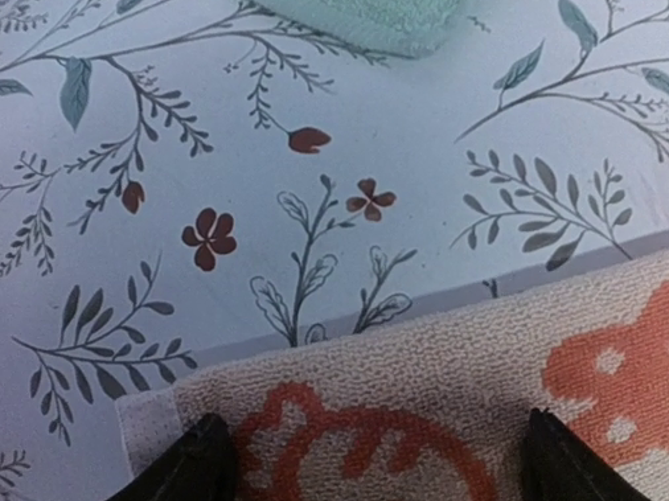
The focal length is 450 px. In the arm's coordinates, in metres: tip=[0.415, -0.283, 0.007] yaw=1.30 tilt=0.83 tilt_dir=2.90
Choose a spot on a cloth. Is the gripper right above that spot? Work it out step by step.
Cloth: at (388, 430)
Where the gripper would land: (378, 439)
Gap right in the picture ≈ 0.002 m
Gap up in the picture ≈ 0.003 m
Picture right, in the arm's axes = (cos(yaw), sin(yaw)) = (cos(1.30), sin(1.30)) = (0.267, 0.964)
Picture up, in the arm's axes = (-sin(yaw), cos(yaw)) = (-0.964, 0.267)
Move = gap right × picture right + gap up × picture up = 0.002 × (0.267, 0.964) + 0.003 × (-0.964, 0.267) = (-0.002, 0.003) m
New position = tip + move = (0.415, -0.283) + (-0.002, 0.003) = (0.413, -0.280) m
Length of the move = √((-0.002)² + 0.003²) = 0.004 m
Lined up (within 0.02 m)? 0.004 < 0.02, so yes
